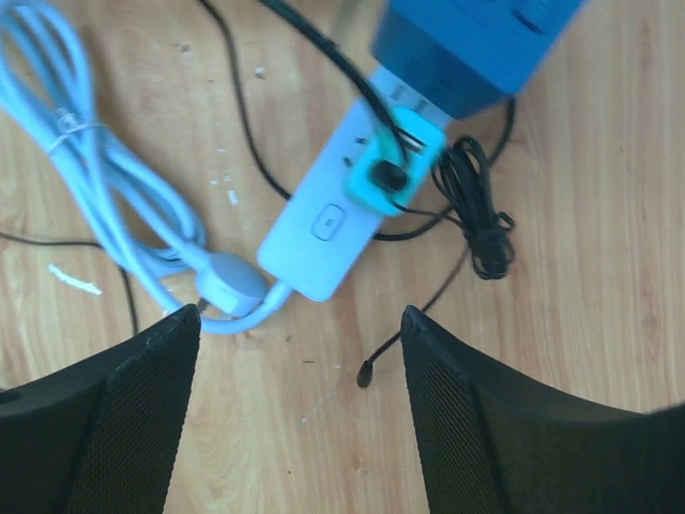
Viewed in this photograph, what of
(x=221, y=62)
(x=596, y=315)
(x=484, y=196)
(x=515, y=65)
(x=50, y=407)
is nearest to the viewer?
(x=50, y=407)

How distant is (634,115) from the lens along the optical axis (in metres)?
0.26

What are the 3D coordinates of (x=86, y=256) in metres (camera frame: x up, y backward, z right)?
(0.000, -0.260, -0.150)

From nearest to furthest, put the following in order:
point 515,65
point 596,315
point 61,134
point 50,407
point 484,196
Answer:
1. point 50,407
2. point 515,65
3. point 484,196
4. point 61,134
5. point 596,315

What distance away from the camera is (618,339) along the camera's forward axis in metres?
0.28

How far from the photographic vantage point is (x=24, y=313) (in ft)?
0.87

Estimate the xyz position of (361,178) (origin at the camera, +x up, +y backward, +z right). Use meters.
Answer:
(0.031, -0.182, 0.007)

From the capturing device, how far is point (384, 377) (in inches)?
10.87

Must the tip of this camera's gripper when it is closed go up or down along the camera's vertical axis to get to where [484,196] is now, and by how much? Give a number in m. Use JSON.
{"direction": "up", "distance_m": 0.043}

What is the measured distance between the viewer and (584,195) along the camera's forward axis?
0.861ft

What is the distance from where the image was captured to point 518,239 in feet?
0.87

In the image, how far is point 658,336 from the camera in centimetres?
27.6

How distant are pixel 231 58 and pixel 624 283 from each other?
0.834 feet

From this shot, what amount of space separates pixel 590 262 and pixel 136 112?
0.883 ft

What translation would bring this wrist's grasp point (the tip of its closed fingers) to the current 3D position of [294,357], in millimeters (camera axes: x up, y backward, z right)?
(-41, -124, -15)

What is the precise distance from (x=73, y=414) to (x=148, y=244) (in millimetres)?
188

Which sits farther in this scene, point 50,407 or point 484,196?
point 484,196

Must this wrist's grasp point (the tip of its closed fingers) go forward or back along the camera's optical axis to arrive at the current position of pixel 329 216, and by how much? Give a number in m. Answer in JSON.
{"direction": "forward", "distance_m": 0.079}

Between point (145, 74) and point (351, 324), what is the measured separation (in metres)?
0.18

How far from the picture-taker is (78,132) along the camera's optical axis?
0.22m

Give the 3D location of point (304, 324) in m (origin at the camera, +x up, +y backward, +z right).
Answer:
(-0.040, -0.270, -0.023)

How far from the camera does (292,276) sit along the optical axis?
233mm

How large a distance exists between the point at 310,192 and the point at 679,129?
0.20 meters

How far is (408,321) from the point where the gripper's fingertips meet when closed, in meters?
0.04

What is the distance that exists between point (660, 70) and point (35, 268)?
36.6 centimetres

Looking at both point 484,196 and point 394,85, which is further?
point 394,85

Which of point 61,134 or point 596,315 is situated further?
point 596,315
